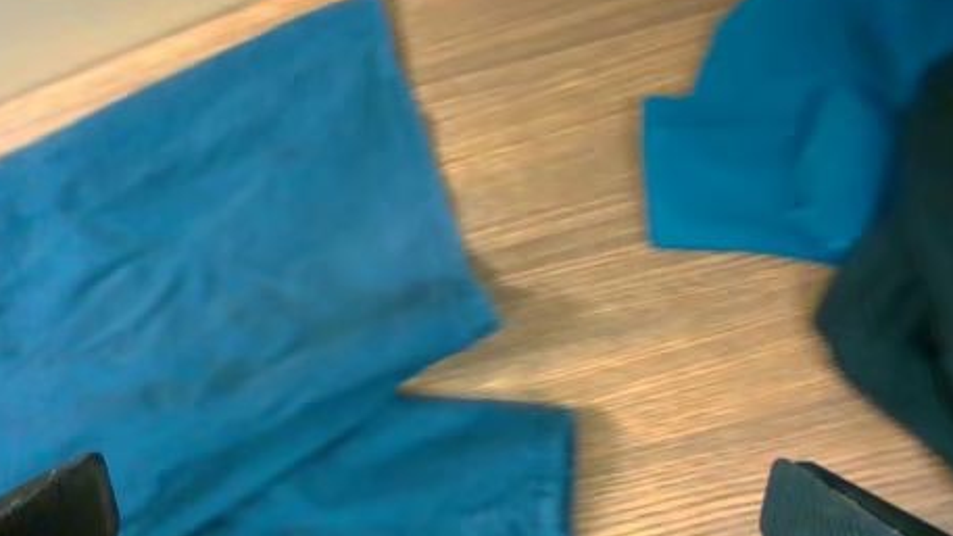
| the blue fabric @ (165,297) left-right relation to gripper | left |
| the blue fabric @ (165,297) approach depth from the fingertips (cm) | 25.3 |
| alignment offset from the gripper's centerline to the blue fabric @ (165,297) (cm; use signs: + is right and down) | (-16.1, 11.1) |
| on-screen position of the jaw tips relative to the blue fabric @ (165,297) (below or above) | below |
